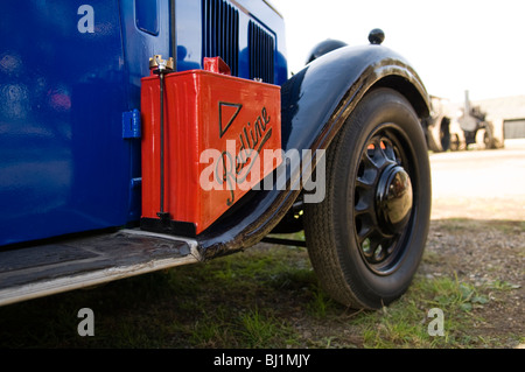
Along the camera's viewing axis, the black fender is one hundred forty-eight centimetres out.
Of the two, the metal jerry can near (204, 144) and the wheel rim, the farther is the wheel rim.
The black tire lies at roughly one hundred seventy-two centimetres from the camera.
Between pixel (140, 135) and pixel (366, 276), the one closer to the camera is pixel (140, 135).
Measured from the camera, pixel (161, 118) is one hundred thirty centimetres away.
